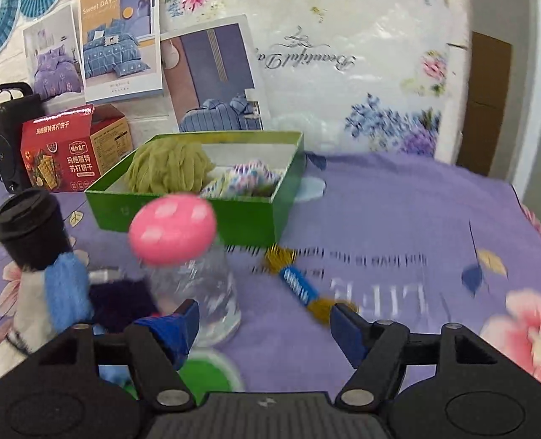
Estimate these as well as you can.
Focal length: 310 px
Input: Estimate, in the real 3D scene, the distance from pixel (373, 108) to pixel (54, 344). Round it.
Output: The vector from pixel (373, 108) to pixel (54, 344) has a length of 51 centimeters.
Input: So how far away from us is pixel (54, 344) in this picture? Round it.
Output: The z-distance from the camera to pixel (54, 344) is 7 centimeters.
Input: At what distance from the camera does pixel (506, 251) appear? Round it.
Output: The distance from the camera to pixel (506, 251) is 32 centimeters.
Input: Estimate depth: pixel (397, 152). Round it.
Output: The camera sees pixel (397, 152) at a depth of 49 centimeters.
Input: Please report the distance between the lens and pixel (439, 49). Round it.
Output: Relative to the camera, pixel (439, 49) sits at a depth of 40 centimeters.
